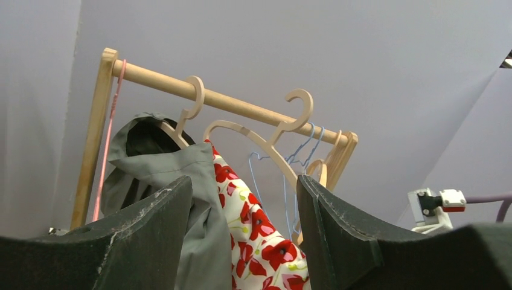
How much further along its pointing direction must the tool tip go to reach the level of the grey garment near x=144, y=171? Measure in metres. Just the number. 0.170
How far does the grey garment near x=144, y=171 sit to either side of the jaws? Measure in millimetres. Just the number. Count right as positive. -182
